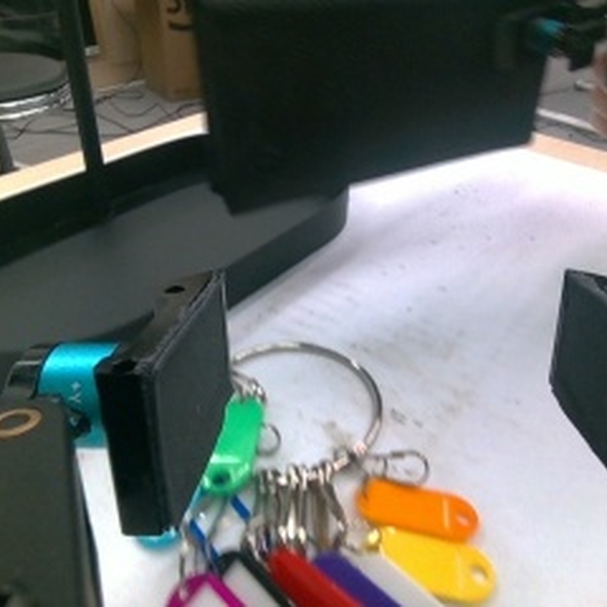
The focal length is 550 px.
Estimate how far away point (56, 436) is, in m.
0.06
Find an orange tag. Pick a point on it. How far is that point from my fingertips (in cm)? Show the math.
Where the fingertips would meet: at (391, 339), depth: about 11.4 cm
Orange tag: at (423, 512), depth: about 21.1 cm
Ahead = object depth - fingertip depth = 21.1 - 11.4 = 9.7 cm
Right of the fingertips: about 2.1 cm
Down from the fingertips: about 7.3 cm
Straight-line distance = sqrt(ahead^2 + right^2 + down^2) = sqrt(9.7^2 + 2.1^2 + 7.3^2) = 12.3 cm
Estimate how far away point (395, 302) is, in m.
0.33
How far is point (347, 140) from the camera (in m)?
0.27
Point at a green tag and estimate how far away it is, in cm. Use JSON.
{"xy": [231, 466], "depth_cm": 21.1}
